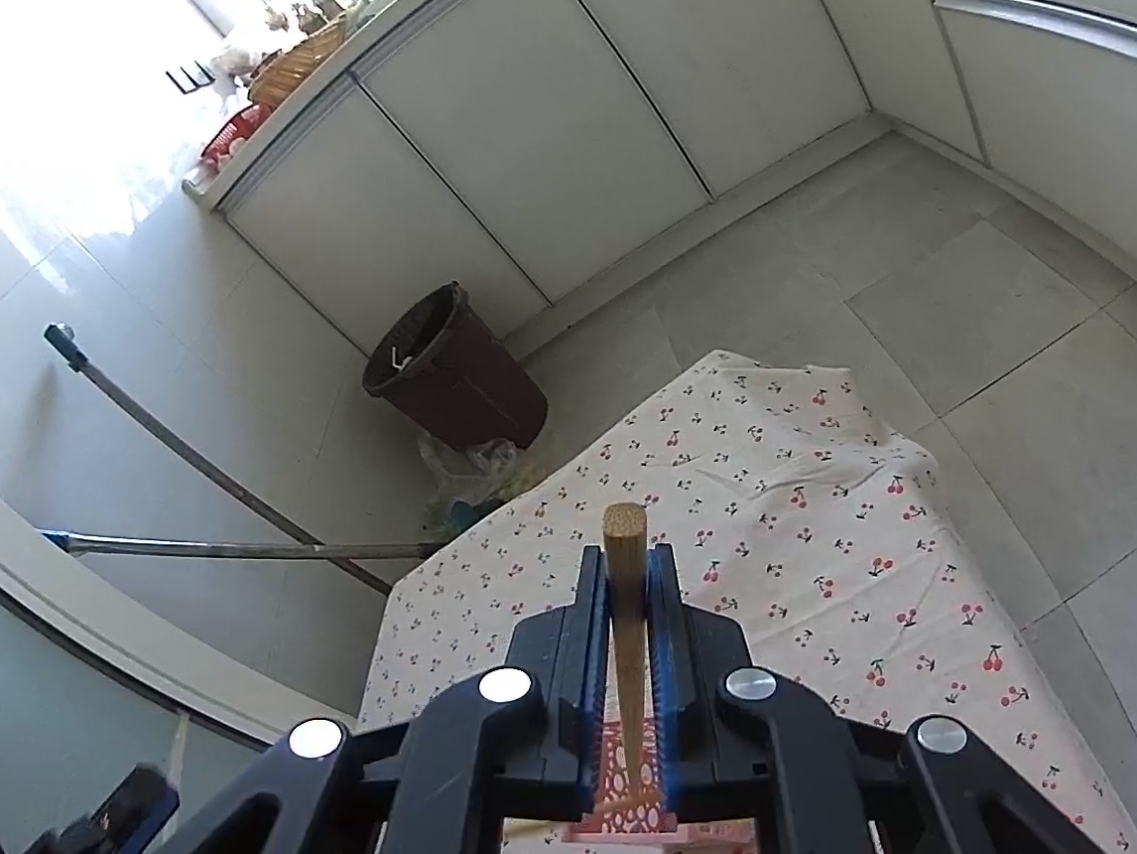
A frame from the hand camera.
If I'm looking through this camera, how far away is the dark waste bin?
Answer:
That's 100.3 centimeters.
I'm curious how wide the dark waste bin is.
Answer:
Maybe 21.8 centimeters.
